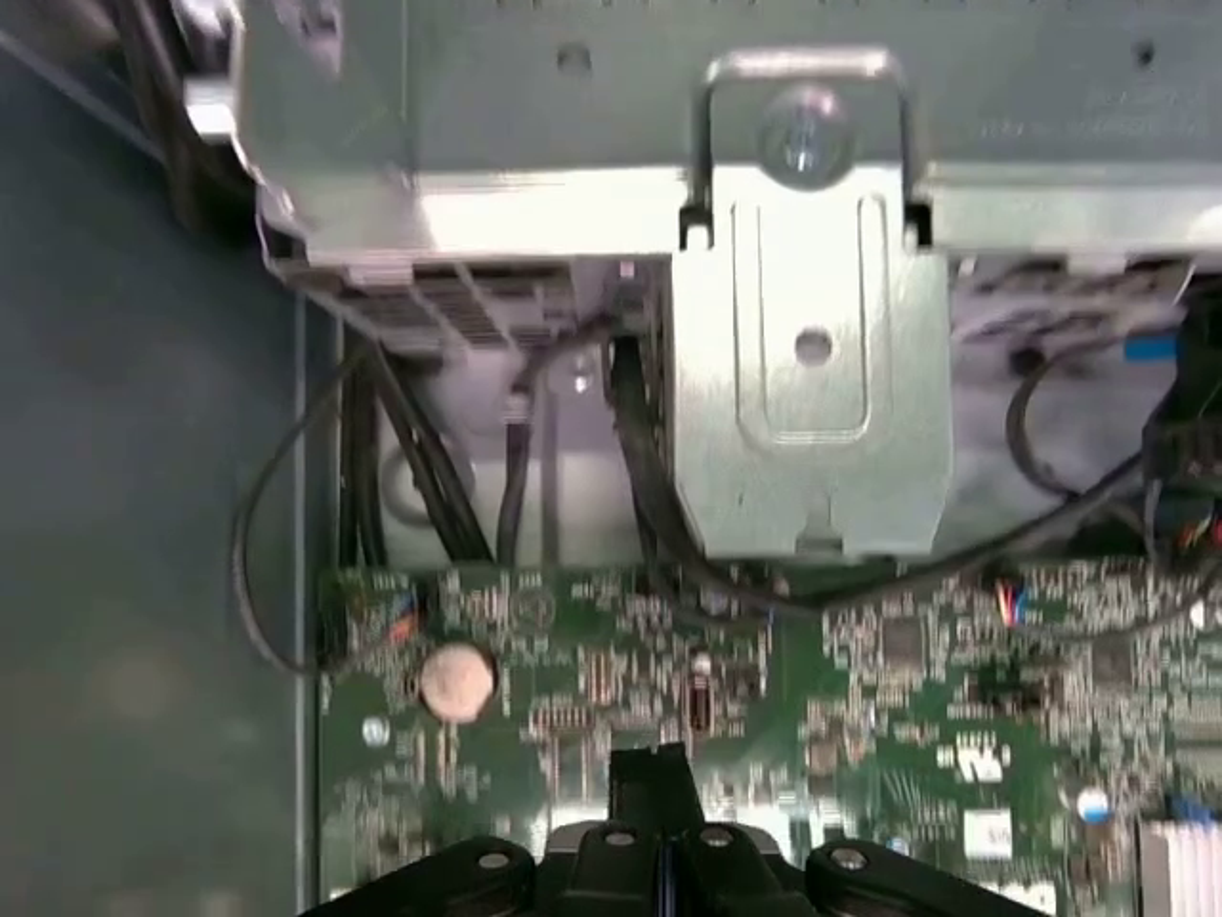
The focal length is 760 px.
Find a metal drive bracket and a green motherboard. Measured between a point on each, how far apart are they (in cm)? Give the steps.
Metal drive bracket: pixel (812, 314), depth ≈ 13.2 cm
Green motherboard: pixel (913, 725), depth ≈ 20.9 cm
Offset across the image ≈ 11.0 cm
Depth offset = 20.9 − 13.2 = 7.7 cm
Distance = √(offset across the image² + depth offset²) = √(11.0² + 7.7²) = 13.4 cm
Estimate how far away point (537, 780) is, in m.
0.209
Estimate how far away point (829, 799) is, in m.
0.208
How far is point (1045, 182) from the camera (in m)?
0.132
